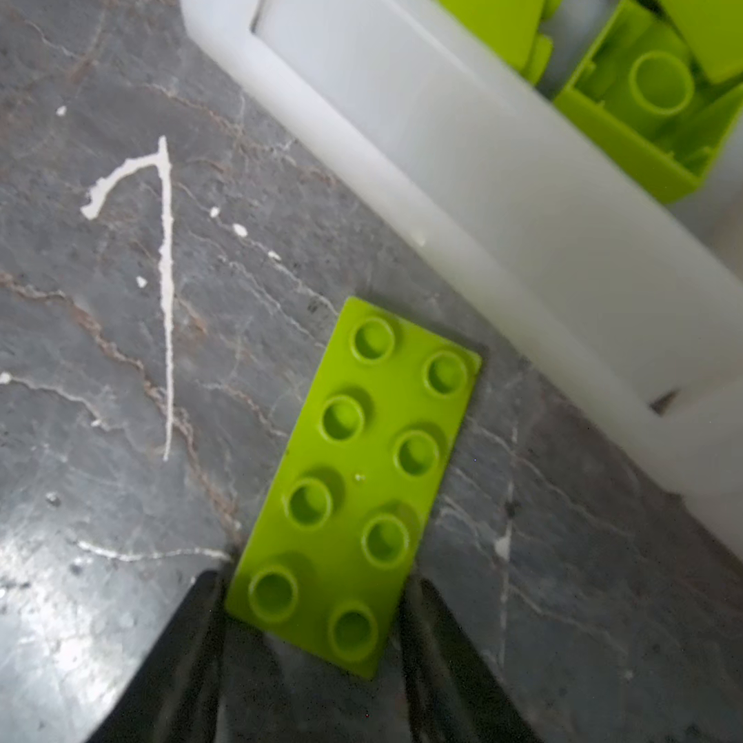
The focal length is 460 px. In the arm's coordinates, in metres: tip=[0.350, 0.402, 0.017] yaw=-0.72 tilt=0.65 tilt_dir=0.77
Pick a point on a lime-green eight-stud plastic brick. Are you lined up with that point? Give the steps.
Lime-green eight-stud plastic brick: pixel (333, 540)
Going straight down, the gripper lands at: (314, 594)
Gap right in the image ≈ 0.003 m
Gap up in the image ≈ 0.010 m
Image right, in the arm's axes = (cos(yaw), sin(yaw)) = (cos(-0.72), sin(-0.72)) = (0.752, -0.659)
Image up, in the arm's axes = (-sin(yaw), cos(yaw)) = (0.659, 0.752)
Move = gap right · image right + gap up · image up = 0.003 · (0.752, -0.659) + 0.010 · (0.659, 0.752) = (0.009, 0.006) m
Target = tip + move = (0.350, 0.402) + (0.009, 0.006) = (0.359, 0.408) m
Distance to move = √(0.009² + 0.006²) = 0.011 m
Lined up (within 0.02 m)? 0.011 < 0.02, so yes
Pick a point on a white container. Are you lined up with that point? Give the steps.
White container: pixel (457, 158)
Going straight down, the gripper lands at: (314, 594)
Gap right in the image ≈ 0.020 m
Gap up in the image ≈ 0.071 m
Image right, in the arm's axes = (cos(yaw), sin(yaw)) = (cos(-0.72), sin(-0.72)) = (0.752, -0.659)
Image up, in the arm's axes = (-sin(yaw), cos(yaw)) = (0.659, 0.752)
Move = gap right · image right + gap up · image up = 0.020 · (0.752, -0.659) + 0.071 · (0.659, 0.752) = (0.062, 0.040) m
Target = tip + move = (0.350, 0.402) + (0.062, 0.040) = (0.412, 0.442) m
Distance to move = √(0.062² + 0.040²) = 0.074 m
Lined up (within 0.02 m)? 0.074 ≥ 0.02, so no
